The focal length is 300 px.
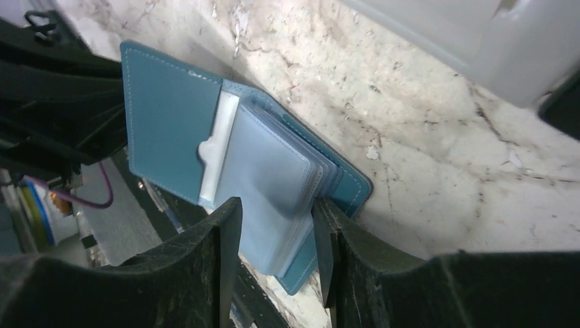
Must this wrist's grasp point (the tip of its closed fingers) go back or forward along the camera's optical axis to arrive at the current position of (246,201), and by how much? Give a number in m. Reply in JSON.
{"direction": "forward", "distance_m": 0.028}

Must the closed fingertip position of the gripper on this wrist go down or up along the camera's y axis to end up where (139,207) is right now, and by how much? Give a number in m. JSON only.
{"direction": "down", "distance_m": 0.035}

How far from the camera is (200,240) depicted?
0.088m

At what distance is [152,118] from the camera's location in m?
0.180

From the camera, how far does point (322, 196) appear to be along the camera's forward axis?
147mm

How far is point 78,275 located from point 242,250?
16.0 centimetres

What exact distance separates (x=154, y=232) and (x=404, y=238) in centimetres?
32.3

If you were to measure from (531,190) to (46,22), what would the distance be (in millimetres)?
549

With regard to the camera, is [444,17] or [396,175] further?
[396,175]

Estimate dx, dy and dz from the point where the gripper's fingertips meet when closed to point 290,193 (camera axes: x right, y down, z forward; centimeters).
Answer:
(0.6, -0.5, 0.1)

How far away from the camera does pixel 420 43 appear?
2.95 inches

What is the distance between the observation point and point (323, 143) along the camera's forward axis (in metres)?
0.144

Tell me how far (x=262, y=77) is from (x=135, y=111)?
84 millimetres

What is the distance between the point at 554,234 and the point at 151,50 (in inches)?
7.54

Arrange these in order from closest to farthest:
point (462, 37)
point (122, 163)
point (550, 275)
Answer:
point (550, 275) → point (462, 37) → point (122, 163)

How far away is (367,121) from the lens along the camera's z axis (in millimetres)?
126

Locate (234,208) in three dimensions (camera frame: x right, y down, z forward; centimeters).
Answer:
(-2.5, 1.8, 13.0)

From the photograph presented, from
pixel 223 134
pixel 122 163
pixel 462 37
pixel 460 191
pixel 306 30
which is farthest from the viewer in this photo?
pixel 122 163

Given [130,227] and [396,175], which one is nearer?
[396,175]

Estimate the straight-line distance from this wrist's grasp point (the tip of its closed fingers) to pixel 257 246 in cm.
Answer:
4.7

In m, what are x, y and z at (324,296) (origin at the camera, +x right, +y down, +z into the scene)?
(0.014, 0.057, 0.129)

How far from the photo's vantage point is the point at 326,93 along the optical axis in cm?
13.6

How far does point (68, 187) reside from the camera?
0.634ft

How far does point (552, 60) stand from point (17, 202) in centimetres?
243.2

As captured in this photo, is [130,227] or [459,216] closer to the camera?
[459,216]

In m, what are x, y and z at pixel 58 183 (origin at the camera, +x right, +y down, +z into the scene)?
(-0.150, 0.011, 0.188)

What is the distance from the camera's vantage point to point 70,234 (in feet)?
6.277
